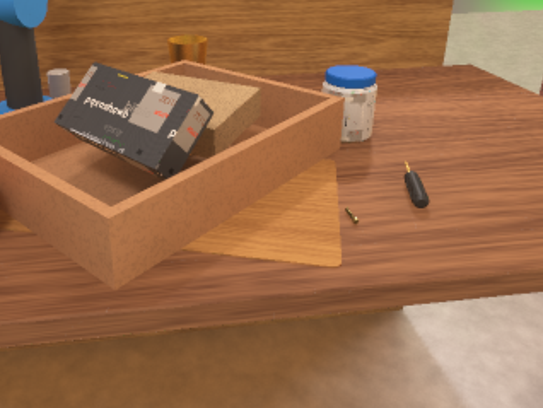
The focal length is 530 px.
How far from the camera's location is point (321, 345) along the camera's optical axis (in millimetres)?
1498

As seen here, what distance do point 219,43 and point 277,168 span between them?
1.875 feet

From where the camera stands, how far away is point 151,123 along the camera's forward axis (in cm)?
54.5

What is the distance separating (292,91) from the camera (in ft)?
2.461

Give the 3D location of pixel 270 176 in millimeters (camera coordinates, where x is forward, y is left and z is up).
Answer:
(632, 3, 33)

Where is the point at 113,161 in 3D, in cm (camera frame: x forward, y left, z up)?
(68.7, 21.2, 5.6)

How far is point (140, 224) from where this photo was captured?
474 mm

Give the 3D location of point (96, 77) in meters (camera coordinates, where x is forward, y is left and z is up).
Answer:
(0.606, 0.212, 0.151)

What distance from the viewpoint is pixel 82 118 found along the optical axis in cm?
58.7

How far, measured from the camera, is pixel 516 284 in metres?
0.553

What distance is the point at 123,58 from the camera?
1071 mm

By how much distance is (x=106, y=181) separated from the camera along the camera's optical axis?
0.638 meters

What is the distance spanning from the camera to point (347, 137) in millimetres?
770
